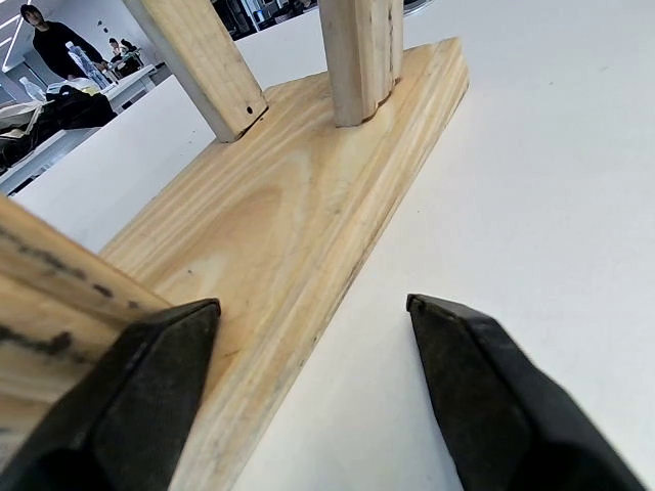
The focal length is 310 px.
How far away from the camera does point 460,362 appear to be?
6.9 cm

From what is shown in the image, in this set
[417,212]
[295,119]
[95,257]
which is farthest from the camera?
[295,119]

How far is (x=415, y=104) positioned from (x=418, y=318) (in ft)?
0.36

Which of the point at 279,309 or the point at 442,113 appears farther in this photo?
the point at 442,113

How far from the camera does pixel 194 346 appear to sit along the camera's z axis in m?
0.08

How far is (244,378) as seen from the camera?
0.09 meters

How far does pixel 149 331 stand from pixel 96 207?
0.35 m

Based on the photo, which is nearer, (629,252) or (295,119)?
(629,252)

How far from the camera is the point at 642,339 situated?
7.6 cm

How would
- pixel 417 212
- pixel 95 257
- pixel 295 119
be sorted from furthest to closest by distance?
pixel 295 119 → pixel 417 212 → pixel 95 257

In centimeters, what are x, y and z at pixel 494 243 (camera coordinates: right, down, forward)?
(6.0, -1.0, 10.7)

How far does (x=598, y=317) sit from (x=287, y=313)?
3.43 inches

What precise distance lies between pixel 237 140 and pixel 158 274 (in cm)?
11.4

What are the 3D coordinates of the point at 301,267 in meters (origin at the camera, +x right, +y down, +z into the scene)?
(-0.007, -0.002, 0.106)

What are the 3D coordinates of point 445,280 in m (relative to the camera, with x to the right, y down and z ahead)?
(0.042, 0.003, 0.106)

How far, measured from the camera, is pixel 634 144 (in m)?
0.11

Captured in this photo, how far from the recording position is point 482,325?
6.8 centimetres

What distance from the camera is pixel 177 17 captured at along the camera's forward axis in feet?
0.59

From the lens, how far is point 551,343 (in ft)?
0.28

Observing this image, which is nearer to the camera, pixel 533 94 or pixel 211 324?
pixel 211 324

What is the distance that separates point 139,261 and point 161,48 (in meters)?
0.13

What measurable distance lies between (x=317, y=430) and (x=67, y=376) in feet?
0.22

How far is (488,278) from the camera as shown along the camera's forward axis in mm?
101
